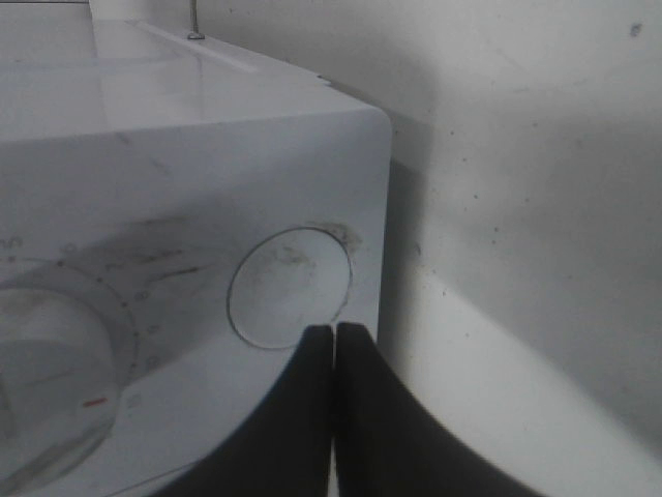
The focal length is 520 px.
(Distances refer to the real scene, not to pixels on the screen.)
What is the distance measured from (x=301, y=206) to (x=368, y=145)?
25mm

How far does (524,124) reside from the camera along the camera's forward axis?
0.120m

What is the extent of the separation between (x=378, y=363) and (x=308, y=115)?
2.53 inches

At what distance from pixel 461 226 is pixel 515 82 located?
42 mm

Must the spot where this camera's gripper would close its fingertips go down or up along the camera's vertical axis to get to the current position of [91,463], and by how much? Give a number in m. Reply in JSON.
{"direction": "down", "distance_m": 0.029}

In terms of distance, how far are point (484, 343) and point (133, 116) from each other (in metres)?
0.108

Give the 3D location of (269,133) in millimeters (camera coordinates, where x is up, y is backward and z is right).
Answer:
(23, -125, -15)

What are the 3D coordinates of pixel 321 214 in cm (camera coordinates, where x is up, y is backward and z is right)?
(0.3, -14.0, -0.3)

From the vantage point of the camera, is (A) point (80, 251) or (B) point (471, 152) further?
(B) point (471, 152)

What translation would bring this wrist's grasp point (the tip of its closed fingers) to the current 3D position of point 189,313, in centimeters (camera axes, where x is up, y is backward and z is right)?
(1.0, -1.1, -3.6)

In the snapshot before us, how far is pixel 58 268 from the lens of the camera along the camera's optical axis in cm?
11.1

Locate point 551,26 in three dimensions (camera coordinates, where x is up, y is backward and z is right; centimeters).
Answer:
(4.3, -11.0, 4.7)

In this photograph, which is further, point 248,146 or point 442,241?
point 442,241

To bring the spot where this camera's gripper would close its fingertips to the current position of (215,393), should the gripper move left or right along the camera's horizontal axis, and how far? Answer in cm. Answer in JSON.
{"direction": "left", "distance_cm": 3.2}

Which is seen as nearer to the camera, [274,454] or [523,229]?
[274,454]

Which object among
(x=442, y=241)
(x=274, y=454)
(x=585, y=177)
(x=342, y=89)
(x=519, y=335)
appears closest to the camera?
(x=274, y=454)

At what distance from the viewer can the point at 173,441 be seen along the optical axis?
0.472ft

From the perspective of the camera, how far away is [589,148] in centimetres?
10.6

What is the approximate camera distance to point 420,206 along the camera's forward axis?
161mm

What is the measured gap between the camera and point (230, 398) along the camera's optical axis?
5.82 inches

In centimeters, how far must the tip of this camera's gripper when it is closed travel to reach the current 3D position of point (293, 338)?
3.2

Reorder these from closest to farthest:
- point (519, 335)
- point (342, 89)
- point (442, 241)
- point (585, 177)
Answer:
point (585, 177), point (519, 335), point (442, 241), point (342, 89)

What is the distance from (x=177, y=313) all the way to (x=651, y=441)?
0.107 metres

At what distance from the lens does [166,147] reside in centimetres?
11.4

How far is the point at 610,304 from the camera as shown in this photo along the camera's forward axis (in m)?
0.107

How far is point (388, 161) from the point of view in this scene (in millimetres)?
145

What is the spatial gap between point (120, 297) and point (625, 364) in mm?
110
